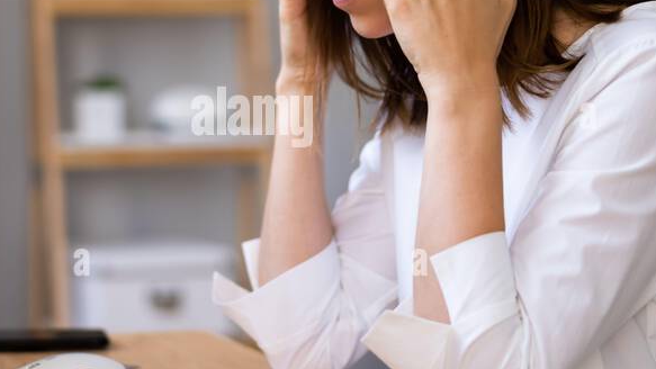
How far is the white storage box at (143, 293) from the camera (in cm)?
313.7
